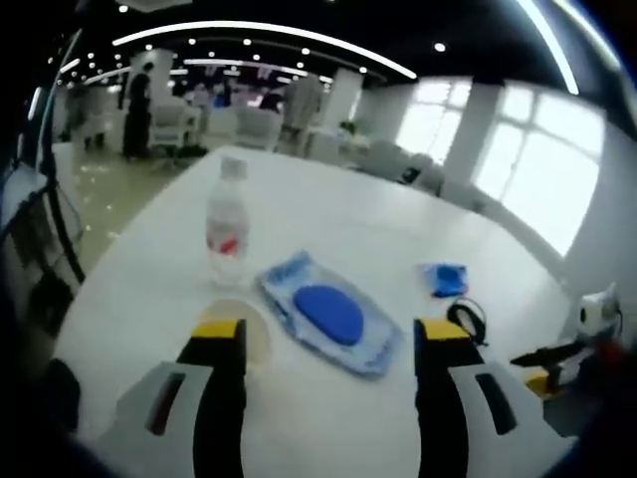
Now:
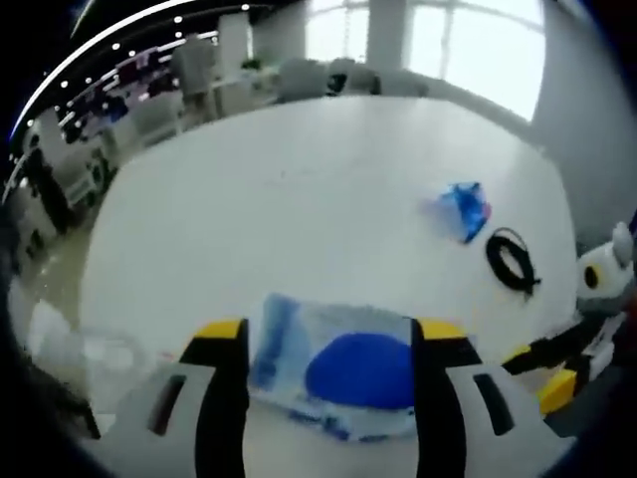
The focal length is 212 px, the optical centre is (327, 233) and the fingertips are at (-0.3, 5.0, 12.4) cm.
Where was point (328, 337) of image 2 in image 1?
[321, 281]
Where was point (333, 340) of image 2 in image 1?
[323, 284]
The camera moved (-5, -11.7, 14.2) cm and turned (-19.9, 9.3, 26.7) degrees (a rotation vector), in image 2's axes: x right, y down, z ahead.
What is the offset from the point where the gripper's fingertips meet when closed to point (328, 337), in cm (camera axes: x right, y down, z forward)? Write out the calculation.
Same point in image 1: (321, 281)
Lens distortion: small
Without the rotation = (321, 281) rotated by (19.9, -9.3, -26.7) degrees = (293, 215)
Parallax in y = 215 − 337 = -122 px
Pixels from centre = 215 − 233 = -18 px
Depth = (focal length × move down − pixels from centre × move ahead) / parallax = (212 × (-11.7) − (-18) × 14.2) / (-122) = (-2480.4 − (-255.6)) / (-122) = -2224.8 / (-122) = 18.2 cm
Right of the camera ≈ 0.2 cm
Down from the camera ≈ 9.7 cm
Offset = (right, down, depth) − fingertips = (0.2, 9.7, 18.2) − (-0.3, 5.0, 12.4) = (0.5, 4.7, 5.8) cm
Between the fingers? no
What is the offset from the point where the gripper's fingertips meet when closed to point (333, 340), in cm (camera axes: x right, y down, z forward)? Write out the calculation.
Same point in image 1: (323, 284)
Lens distortion: small
Without the rotation = (323, 284) rotated by (19.9, -9.3, -26.7) degrees = (296, 216)
Parallax in y = 216 − 340 = -124 px
Pixels from centre = 216 − 233 = -17 px
Depth = (focal length × move down − pixels from centre × move ahead) / parallax = (212 × (-11.7) − (-17) × 14.2) / (-124) = (-2480.4 − (-241.4)) / (-124) = -2239 / (-124) = 18.1 cm
Right of the camera ≈ 0.6 cm
Down from the camera ≈ 10.0 cm
Offset = (right, down, depth) − fingertips = (0.6, 10.0, 18.1) − (-0.3, 5.0, 12.4) = (0.9, 5.0, 5.7) cm
Between the fingers? no
